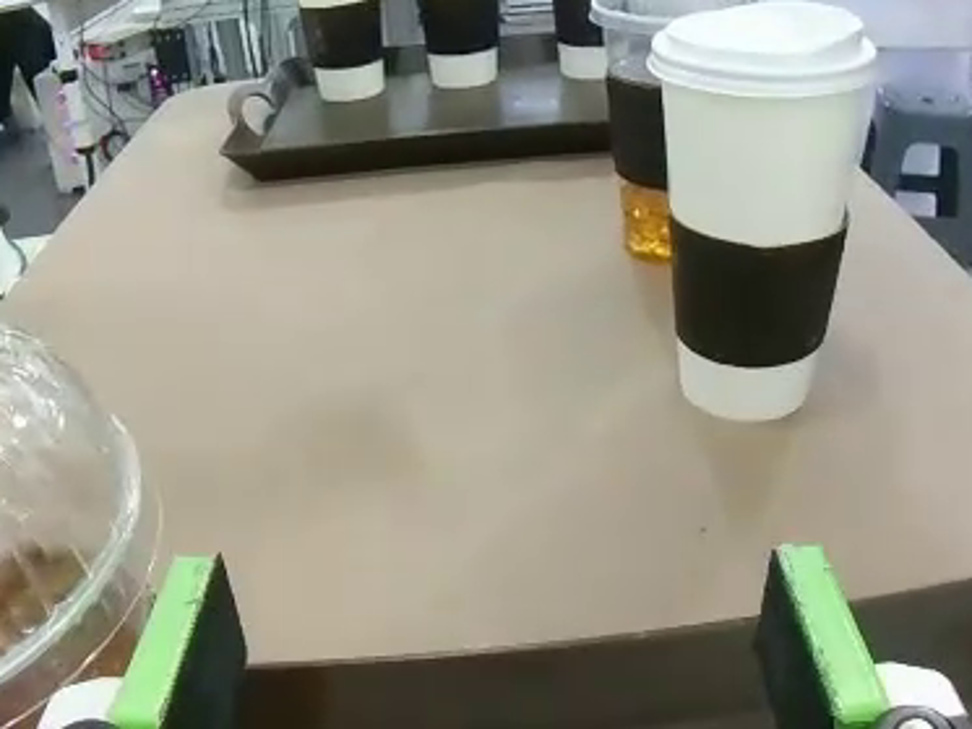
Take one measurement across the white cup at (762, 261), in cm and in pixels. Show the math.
Physical span ≈ 17.7 cm
Edges: (762, 3), (762, 420)
Span in the image = 420 - 3 = 417 px
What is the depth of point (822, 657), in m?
0.11
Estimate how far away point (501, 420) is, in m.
0.42
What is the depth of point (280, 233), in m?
0.61
